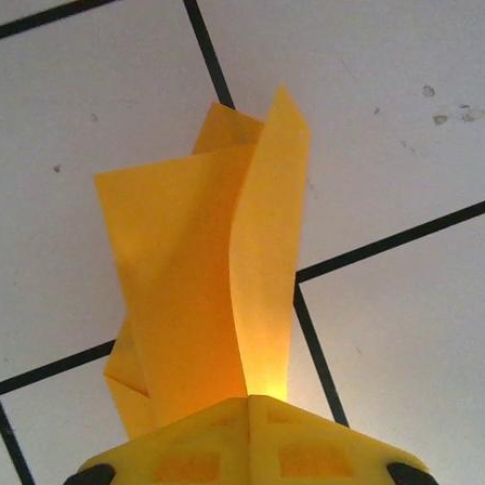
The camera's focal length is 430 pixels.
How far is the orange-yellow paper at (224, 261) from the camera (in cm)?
13.0
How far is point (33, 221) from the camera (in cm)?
12.9
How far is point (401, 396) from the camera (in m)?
0.14
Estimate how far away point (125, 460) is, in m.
0.07
